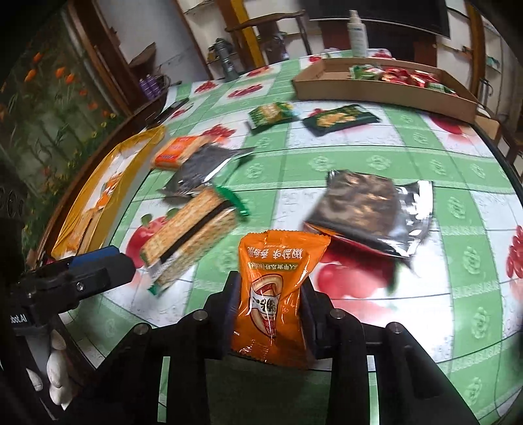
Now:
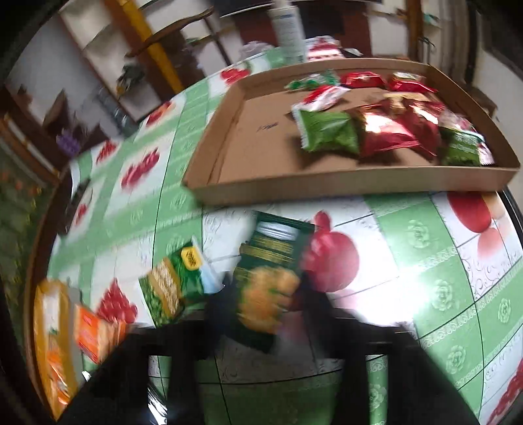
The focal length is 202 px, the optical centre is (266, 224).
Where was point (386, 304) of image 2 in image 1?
[384, 130]
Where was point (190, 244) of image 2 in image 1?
[287, 103]
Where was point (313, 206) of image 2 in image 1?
[352, 103]
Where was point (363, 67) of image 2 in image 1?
[398, 66]
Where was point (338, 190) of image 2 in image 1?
[364, 94]
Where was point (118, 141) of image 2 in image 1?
[219, 83]
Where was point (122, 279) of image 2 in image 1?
[226, 123]
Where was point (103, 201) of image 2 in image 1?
[208, 104]
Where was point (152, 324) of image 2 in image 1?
[246, 133]
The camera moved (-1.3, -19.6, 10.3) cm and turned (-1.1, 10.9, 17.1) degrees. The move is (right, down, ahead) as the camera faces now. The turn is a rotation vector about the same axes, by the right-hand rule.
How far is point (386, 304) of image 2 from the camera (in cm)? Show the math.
In image 1: (384, 130)
Lens distortion: too large to triangulate
Depth by eye: about 10.3 cm
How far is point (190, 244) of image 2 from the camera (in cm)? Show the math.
In image 1: (287, 103)
Lens distortion: too large to triangulate
Depth by eye: about 15.0 cm
